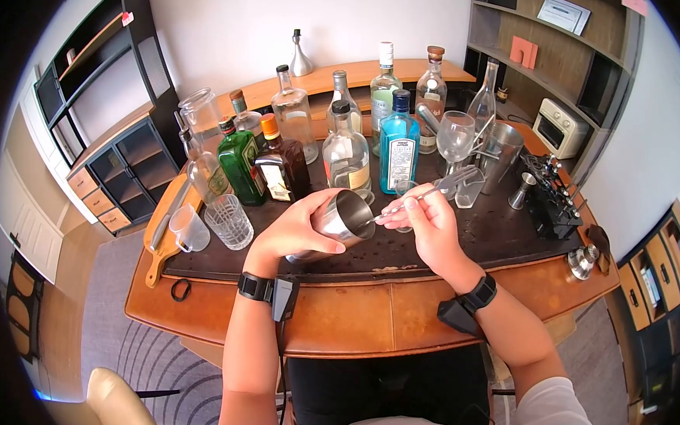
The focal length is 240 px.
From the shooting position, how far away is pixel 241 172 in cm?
47.4

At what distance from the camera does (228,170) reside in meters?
0.468

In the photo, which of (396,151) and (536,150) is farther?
(536,150)

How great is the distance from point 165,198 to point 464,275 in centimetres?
77.3

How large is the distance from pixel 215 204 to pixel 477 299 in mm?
510

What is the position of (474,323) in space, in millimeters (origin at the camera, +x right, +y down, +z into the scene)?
(193, 162, 279)

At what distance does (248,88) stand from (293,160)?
84.7 cm

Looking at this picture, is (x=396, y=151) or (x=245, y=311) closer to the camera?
(x=245, y=311)

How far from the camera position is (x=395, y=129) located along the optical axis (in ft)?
1.415

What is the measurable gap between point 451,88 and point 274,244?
4.974ft

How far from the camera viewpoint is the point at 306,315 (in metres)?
0.379

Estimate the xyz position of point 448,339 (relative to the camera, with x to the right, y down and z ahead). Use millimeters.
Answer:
(176, 211, 324)

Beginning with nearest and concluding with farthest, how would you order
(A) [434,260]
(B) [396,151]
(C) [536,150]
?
(A) [434,260]
(B) [396,151]
(C) [536,150]

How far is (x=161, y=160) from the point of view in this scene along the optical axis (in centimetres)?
242.6

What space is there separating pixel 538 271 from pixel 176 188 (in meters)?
0.958

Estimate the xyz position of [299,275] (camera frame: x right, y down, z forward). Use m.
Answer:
(-0.076, 0.117, 0.428)

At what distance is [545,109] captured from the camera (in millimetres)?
868

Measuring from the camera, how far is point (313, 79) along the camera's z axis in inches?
51.32

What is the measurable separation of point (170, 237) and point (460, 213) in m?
0.705

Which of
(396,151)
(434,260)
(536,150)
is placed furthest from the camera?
(536,150)

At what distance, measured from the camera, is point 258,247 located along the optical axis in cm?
32.4

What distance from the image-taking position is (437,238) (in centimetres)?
28.1
